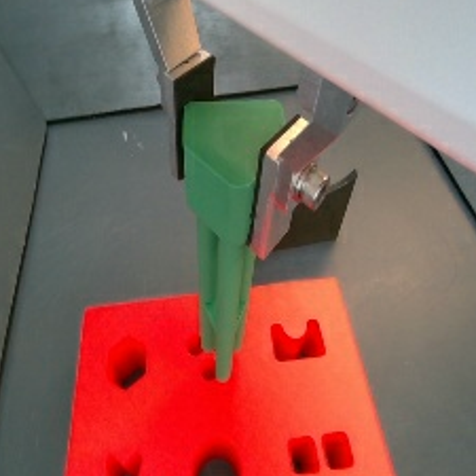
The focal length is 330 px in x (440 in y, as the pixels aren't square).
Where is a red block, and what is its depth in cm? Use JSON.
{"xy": [297, 422], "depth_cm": 24.7}
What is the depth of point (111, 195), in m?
0.43
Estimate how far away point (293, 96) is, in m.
0.52
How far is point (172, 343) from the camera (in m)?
0.28
